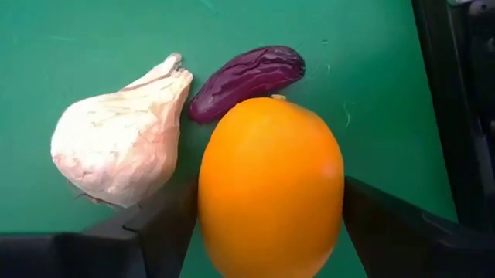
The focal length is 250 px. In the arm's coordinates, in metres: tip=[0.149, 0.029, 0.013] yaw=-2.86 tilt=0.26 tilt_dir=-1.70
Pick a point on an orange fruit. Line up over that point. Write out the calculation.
Orange fruit: at (271, 197)
Going straight down, the gripper lands at: (273, 182)
Error right in the picture ≈ -0.006 m
Error up in the picture ≈ 0.004 m
Picture right, in the arm's axes = (cos(yaw), sin(yaw)) = (cos(-2.86), sin(-2.86)) = (-0.961, -0.278)
Picture up, in the arm's axes = (-sin(yaw), cos(yaw)) = (0.278, -0.961)
Move = error right × picture right + error up × picture up = -0.006 × (-0.961, -0.278) + 0.004 × (0.278, -0.961) = (0.007, -0.002) m
Target = tip + move = (0.149, 0.029) + (0.007, -0.002) = (0.156, 0.027) m
Length of the move = √(0.007² + (-0.002)²) = 0.007 m
Already lined up (within 0.02 m)? 0.007 < 0.02, so yes
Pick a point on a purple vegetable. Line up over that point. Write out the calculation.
Purple vegetable: at (261, 70)
Going straight down, the gripper lands at: (273, 182)
Error right in the picture ≈ -0.004 m
Error up in the picture ≈ 0.049 m
Picture right, in the arm's axes = (cos(yaw), sin(yaw)) = (cos(-2.86), sin(-2.86)) = (-0.961, -0.278)
Picture up, in the arm's axes = (-sin(yaw), cos(yaw)) = (0.278, -0.961)
Move = error right × picture right + error up × picture up = -0.004 × (-0.961, -0.278) + 0.049 × (0.278, -0.961) = (0.017, -0.046) m
Target = tip + move = (0.149, 0.029) + (0.017, -0.046) = (0.166, -0.017) m
Length of the move = √(0.017² + (-0.046)²) = 0.049 m
Already lined up (within 0.02 m)? 0.049 ≥ 0.02, so no
